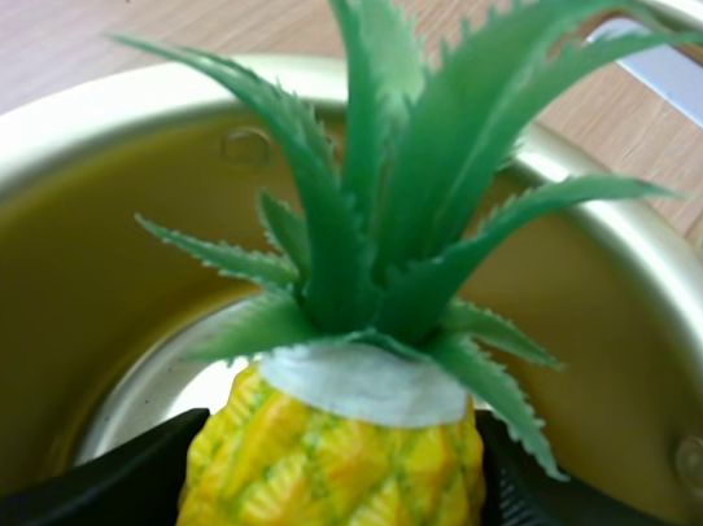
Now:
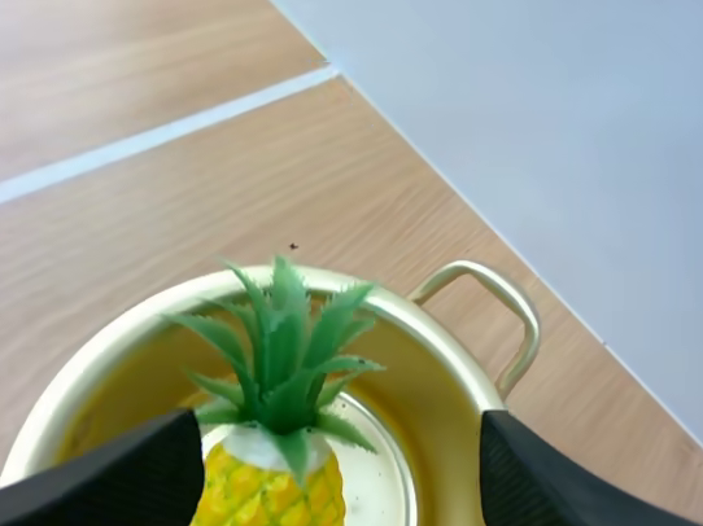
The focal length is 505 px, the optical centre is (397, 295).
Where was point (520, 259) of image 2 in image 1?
[636, 76]
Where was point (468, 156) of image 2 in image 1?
out of view
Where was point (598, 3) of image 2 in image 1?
out of view
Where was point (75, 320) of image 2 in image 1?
out of view
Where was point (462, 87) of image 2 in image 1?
out of view
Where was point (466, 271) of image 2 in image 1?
[614, 9]
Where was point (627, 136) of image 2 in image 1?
out of view
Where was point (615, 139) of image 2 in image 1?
out of view
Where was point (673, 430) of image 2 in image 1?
out of view
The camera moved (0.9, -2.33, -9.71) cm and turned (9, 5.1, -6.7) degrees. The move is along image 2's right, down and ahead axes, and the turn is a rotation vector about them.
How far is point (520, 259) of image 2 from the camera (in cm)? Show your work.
In image 1: (636, 76)
Lens distortion: small
Without the rotation = (636, 76) rotated by (-9, -5.1, 6.7) degrees = (590, 195)
Parallax in x = 590 − 520 = 70 px
Pixels from centre = 590 − 397 = 193 px
Depth = (focal length × move right − pixels from centre × move ahead) ÷ parallax = (505 × 0.9 − 193 × (-9.71)) ÷ 70 = (454.5 − (-1874.03)) ÷ 70 = 2328.53 ÷ 70 = 33.3 cm
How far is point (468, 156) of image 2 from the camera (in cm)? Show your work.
In image 1: out of view, so can't triangulate
Depth ≈ 31.4 cm
